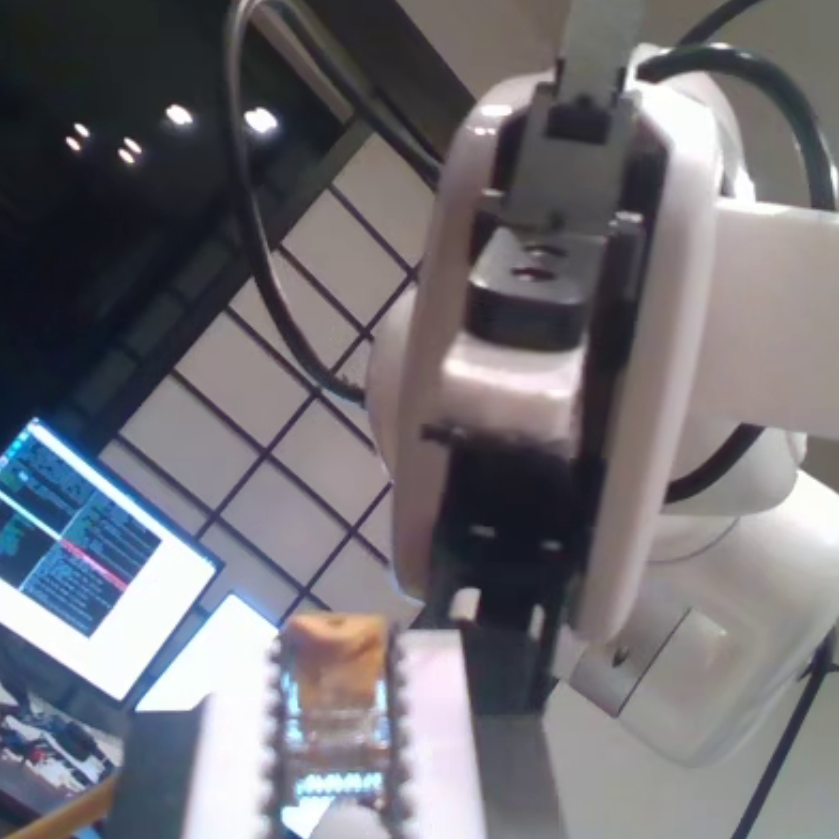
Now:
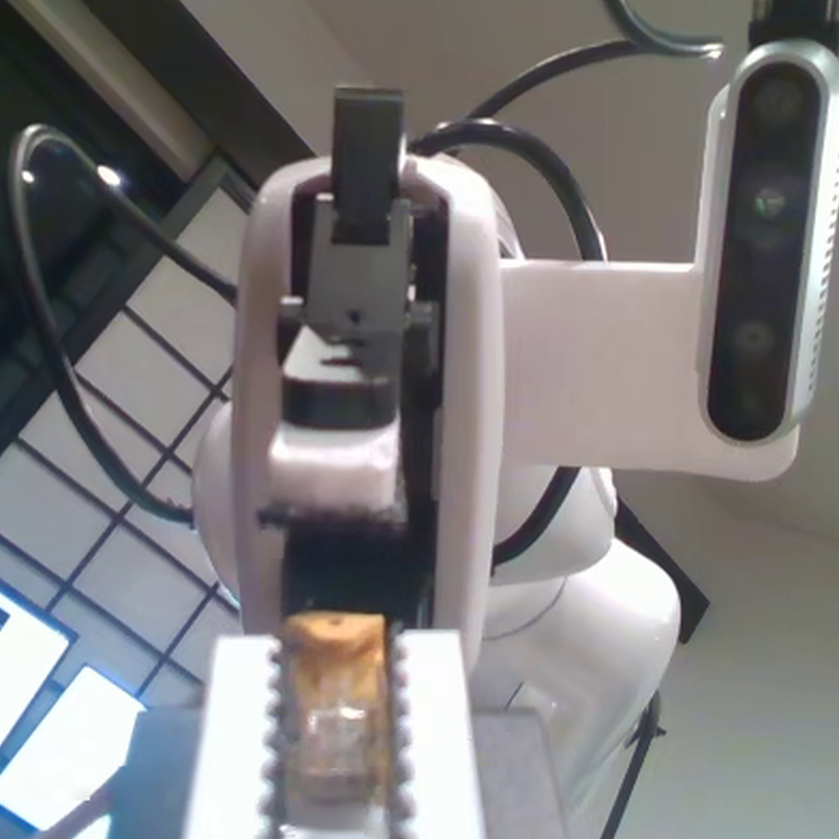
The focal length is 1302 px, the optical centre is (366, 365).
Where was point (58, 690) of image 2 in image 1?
[204, 615]
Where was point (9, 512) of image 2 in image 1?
[163, 441]
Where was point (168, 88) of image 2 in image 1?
[330, 30]
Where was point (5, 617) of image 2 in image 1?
[157, 541]
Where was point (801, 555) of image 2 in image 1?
out of view
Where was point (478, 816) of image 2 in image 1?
on the gripper
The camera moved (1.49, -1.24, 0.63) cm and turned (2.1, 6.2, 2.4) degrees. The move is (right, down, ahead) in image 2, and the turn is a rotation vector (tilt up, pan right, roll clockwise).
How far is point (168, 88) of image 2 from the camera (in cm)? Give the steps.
Same point in image 1: (330, 30)
Lens distortion: small
Corrected for the turn = (330, 30) rotated by (-2.1, -6.2, -2.4) degrees = (176, 82)
Disparity in x = 176 - 168 = 8 px, too small to triangulate
Depth by eye ≈ 262.5 cm
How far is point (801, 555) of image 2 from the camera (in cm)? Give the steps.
Same point in image 1: out of view, so can't triangulate
Depth by eye ≈ 315.6 cm
